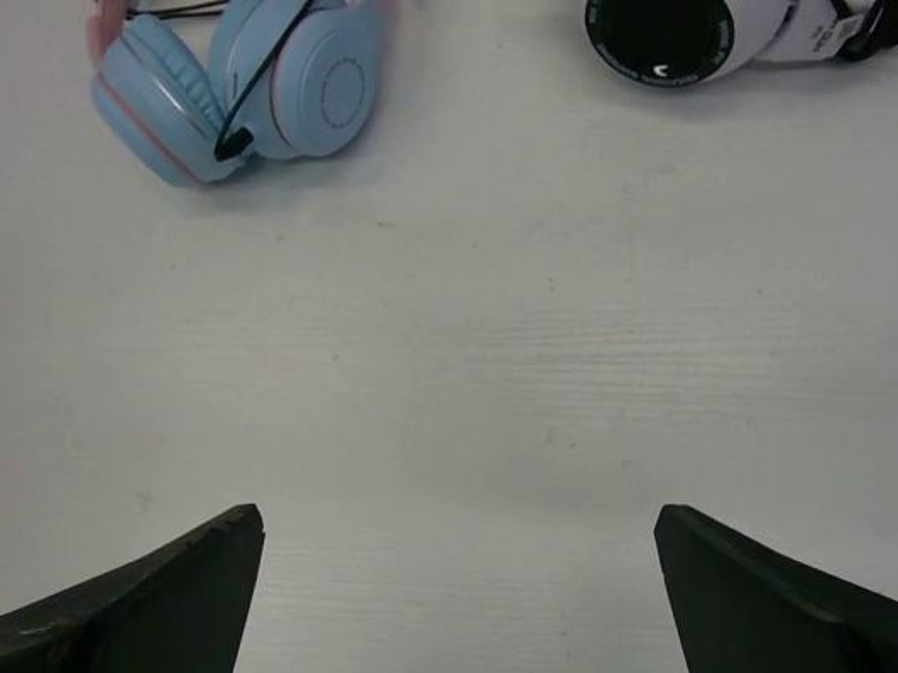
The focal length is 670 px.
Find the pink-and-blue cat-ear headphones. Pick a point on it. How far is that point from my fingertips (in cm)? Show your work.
Where the fingertips would meet: pixel (456, 515), depth ≈ 14.9 cm
Pink-and-blue cat-ear headphones: pixel (284, 92), depth ≈ 30.5 cm
Ahead = object depth − fingertip depth = 30.5 − 14.9 = 15.6 cm
Right of the fingertips ≈ -8.1 cm
Down from the fingertips ≈ -17.0 cm
Straight-line distance = √(ahead² + right² + down²) = √(15.6² + (-8.1)² + (-17.0)²) = 24.5 cm
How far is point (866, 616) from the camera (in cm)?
8.1
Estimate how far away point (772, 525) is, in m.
0.31
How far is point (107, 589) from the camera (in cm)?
9.5
